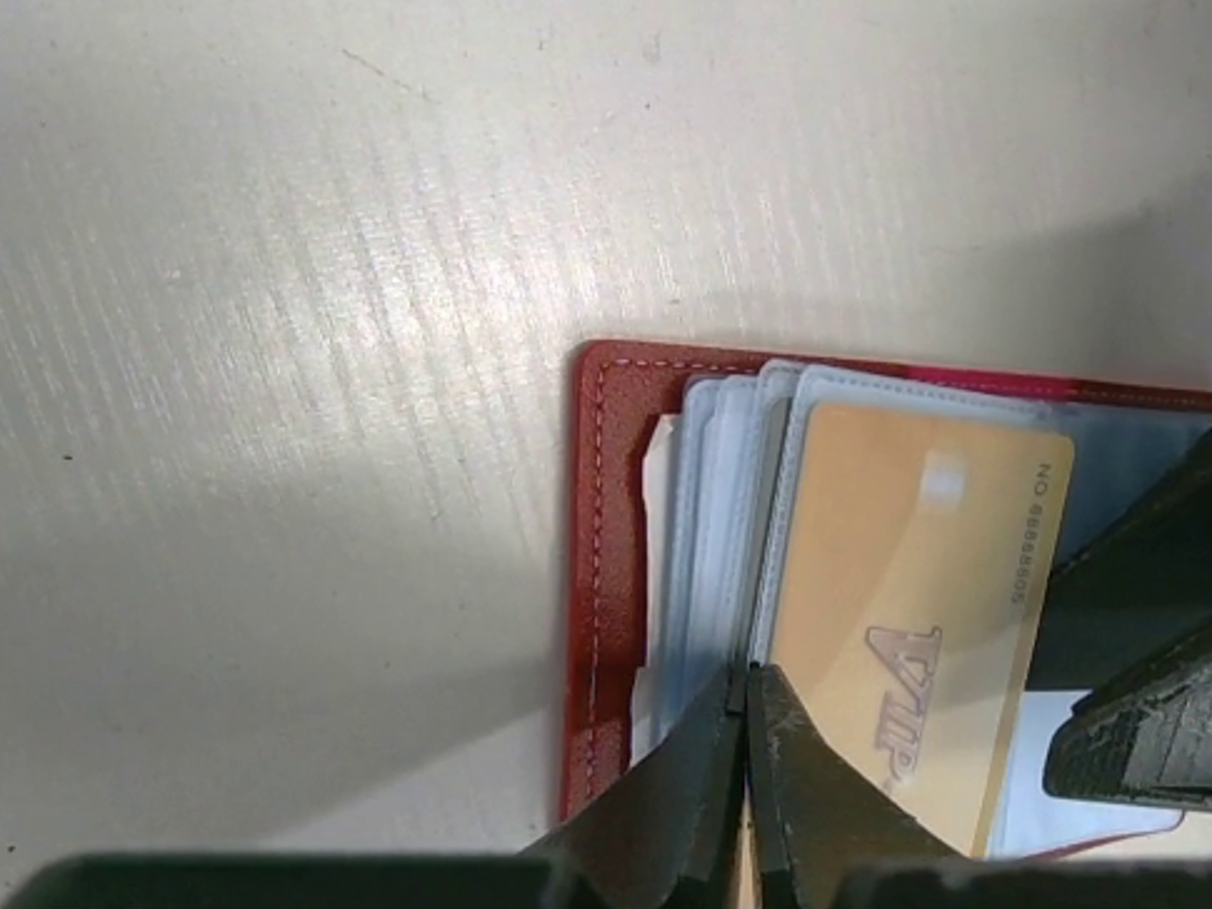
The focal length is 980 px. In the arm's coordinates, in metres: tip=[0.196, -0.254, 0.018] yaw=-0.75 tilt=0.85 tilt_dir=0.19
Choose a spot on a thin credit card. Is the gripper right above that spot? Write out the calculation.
Thin credit card: pixel (928, 518)
Spot straight below the gripper: (706, 666)
Error right in the image ≈ 0.035 m
Error up in the image ≈ 0.023 m
Image right, in the arm's axes = (cos(yaw), sin(yaw)) = (cos(-0.75), sin(-0.75)) = (0.732, -0.682)
Image up, in the arm's axes = (-sin(yaw), cos(yaw)) = (0.682, 0.732)
Move = error right × image right + error up × image up = 0.035 × (0.732, -0.682) + 0.023 × (0.682, 0.732) = (0.041, -0.007) m
New position = tip + move = (0.196, -0.254) + (0.041, -0.007) = (0.237, -0.261) m
Length of the move = √(0.041² + (-0.007)²) = 0.042 m
Lined up (within 0.02 m)? 0.042 ≥ 0.02, so no
